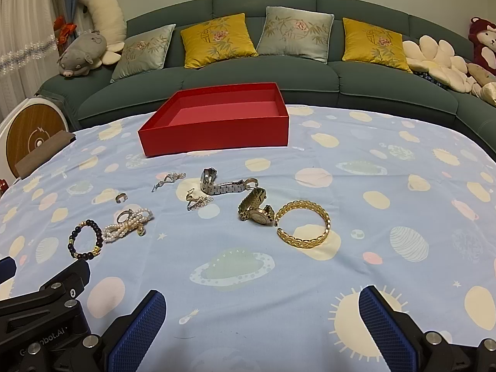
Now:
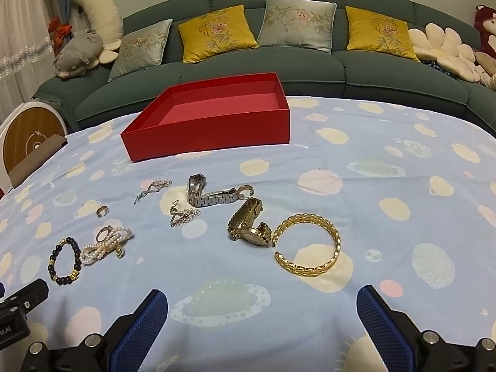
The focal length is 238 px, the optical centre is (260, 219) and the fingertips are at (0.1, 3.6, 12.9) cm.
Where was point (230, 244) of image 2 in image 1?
[240, 223]
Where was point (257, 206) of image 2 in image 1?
[262, 194]
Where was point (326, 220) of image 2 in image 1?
[319, 206]
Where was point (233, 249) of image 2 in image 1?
[243, 227]
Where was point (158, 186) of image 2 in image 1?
[173, 178]
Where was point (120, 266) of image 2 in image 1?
[141, 242]
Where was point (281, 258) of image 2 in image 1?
[283, 233]
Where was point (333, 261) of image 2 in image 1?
[324, 236]
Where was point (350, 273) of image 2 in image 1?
[338, 246]
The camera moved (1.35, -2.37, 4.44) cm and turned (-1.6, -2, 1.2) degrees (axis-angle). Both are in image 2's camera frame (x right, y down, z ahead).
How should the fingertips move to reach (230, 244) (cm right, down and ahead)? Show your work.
In image 1: (240, 223)
Lens distortion: small
Without the rotation = (240, 223) rotated by (1.6, 2, -1.2) degrees = (248, 217)
Parallax in y = 217 − 244 = -27 px
Pixels from centre = 217 − 219 = -2 px
Depth = (focal length × move down − pixels from centre × move ahead) / parallax = (238 × (-2.37) − (-2) × 4.44) / (-27) = (-564.06 − (-8.88)) / (-27) = -555.18 / (-27) = 20.6 cm
Right of the camera = (x − centre x) × depth / focal length = (230 − 260) × 20.6 / 238 = -2.6 cm
Down from the camera = (y − centre y) × depth / focal length = (244 − 219) × 20.6 / 238 = 2.2 cm
Offset = (right, down, depth) − fingertips = (-2.6, 2.2, 20.6) − (0.1, 3.6, 12.9) = (-2.7, -1.4, 7.7) cm
Between the fingers? no
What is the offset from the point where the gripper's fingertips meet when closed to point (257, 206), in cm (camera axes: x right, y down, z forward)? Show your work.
In image 1: (262, 194)
Lens distortion: small
Without the rotation = (262, 194) rotated by (1.6, 2, -1.2) degrees = (270, 187)
Parallax in y = 187 − 206 = -19 px
Pixels from centre = 187 − 219 = -32 px
Depth = (focal length × move down − pixels from centre × move ahead) / parallax = (238 × (-2.37) − (-32) × 4.44) / (-19) = (-564.06 − (-142.08)) / (-19) = -421.98 / (-19) = 22.2 cm
Right of the camera = (x − centre x) × depth / focal length = (257 − 260) × 22.2 / 238 = -0.3 cm
Down from the camera = (y − centre y) × depth / focal length = (206 − 219) × 22.2 / 238 = -1.2 cm
Offset = (right, down, depth) − fingertips = (-0.3, -1.2, 22.2) − (0.1, 3.6, 12.9) = (-0.4, -4.8, 9.3) cm
Between the fingers? no
